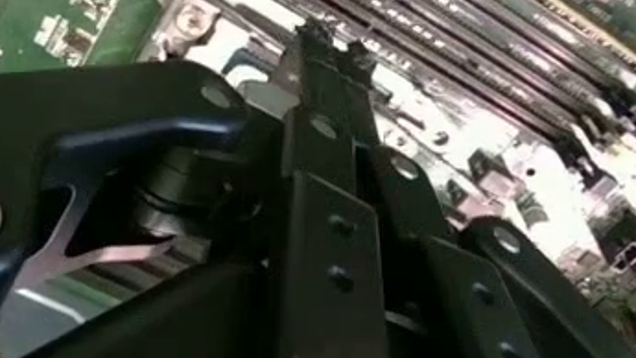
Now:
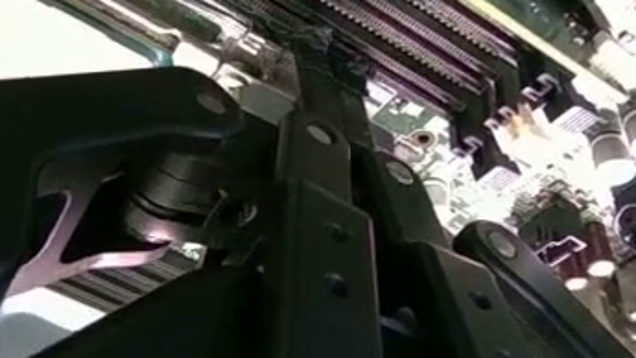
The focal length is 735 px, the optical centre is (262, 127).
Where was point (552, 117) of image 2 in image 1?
out of view
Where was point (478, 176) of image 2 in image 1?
[588, 187]
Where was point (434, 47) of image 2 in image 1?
[547, 96]
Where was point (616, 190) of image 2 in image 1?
out of view
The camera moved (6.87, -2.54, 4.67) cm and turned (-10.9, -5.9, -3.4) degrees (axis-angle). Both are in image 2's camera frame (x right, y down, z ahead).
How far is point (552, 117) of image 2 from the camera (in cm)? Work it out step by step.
In image 1: out of view, so can't triangulate
Depth ≈ 13.5 cm
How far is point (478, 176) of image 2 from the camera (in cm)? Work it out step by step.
In image 1: (588, 187)
Lens distortion: small
With the camera's turn undone = (588, 187) rotated by (10.9, 5.9, 3.4) degrees = (683, 69)
Parallax in x = 683 - 478 = 205 px
Pixels from centre = 683 - 262 = 421 px
Depth = (focal length · move right - pixels from centre · move ahead) / parallax = (735 · 6.87 - 421 · 4.67) / 205 = (5049.45 - 1966.07) / 205 = 3083.38 / 205 = 15.0 cm
